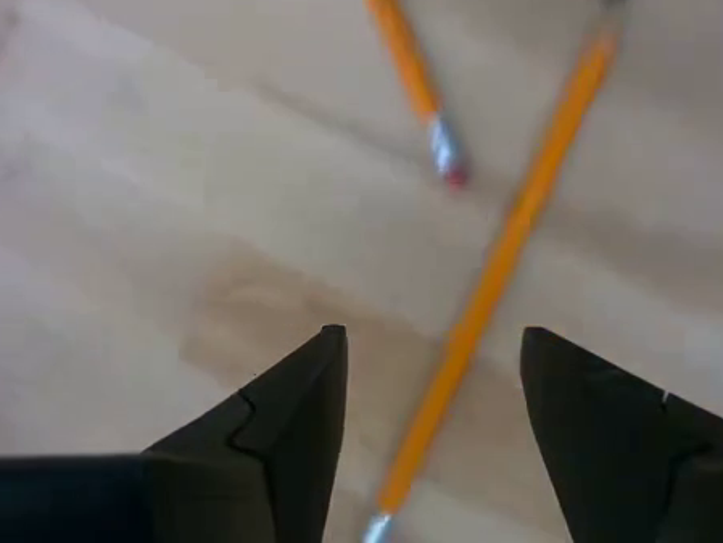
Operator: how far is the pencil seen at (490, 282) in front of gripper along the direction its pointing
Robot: 5.4 centimeters
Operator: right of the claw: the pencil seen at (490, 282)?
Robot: yep
